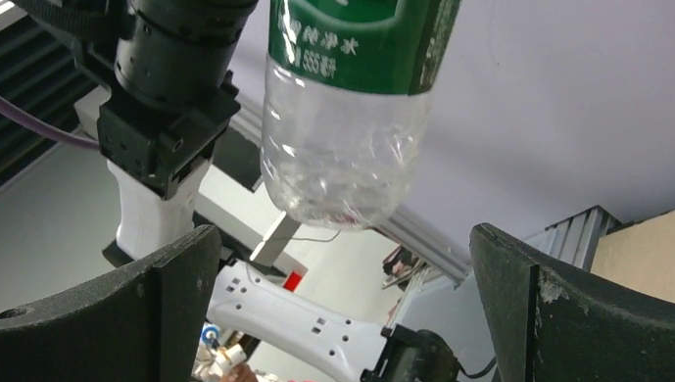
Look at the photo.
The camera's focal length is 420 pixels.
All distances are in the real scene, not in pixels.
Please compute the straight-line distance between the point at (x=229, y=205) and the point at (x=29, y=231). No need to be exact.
1173 mm
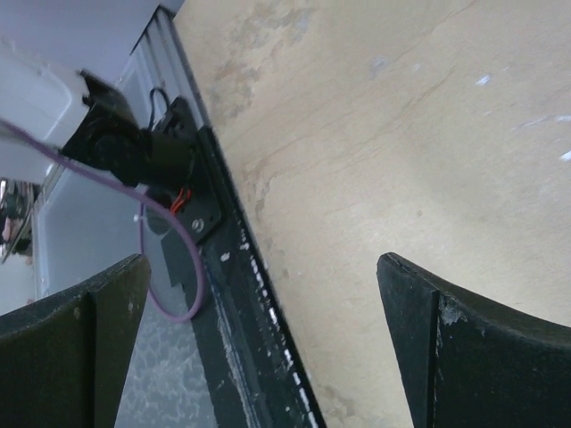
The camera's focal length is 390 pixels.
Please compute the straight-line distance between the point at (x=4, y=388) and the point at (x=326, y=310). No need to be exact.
261 mm
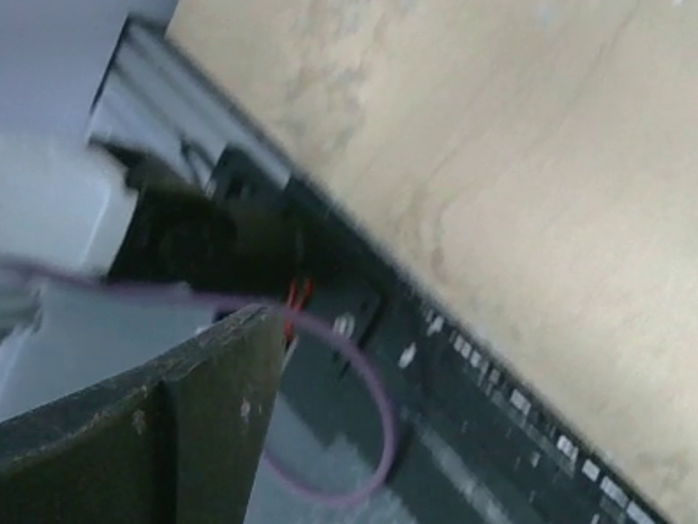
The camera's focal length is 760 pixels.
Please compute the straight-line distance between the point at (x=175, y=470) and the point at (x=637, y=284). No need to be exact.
323 mm
